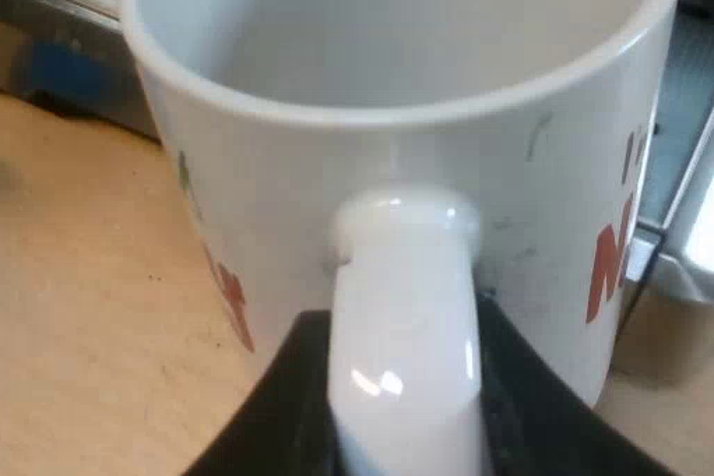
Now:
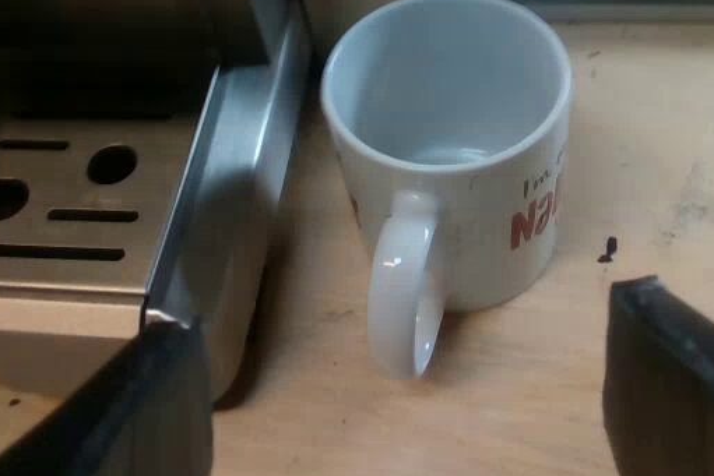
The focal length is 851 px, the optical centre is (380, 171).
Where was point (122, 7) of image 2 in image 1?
out of view
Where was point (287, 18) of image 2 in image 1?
out of view
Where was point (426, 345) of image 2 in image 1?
out of view
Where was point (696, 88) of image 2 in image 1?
out of view
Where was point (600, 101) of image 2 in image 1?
out of view
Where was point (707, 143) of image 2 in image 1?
out of view
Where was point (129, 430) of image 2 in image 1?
on the gripper
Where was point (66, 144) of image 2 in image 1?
hidden
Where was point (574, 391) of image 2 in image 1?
out of view
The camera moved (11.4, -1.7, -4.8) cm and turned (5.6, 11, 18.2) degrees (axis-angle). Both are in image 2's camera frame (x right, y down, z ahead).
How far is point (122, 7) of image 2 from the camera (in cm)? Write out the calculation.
Match in image 1: out of view, so can't triangulate
Estimated depth: about 33.3 cm
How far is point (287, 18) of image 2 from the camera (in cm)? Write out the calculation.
Match in image 1: out of view, so can't triangulate
Estimated depth: about 36.5 cm
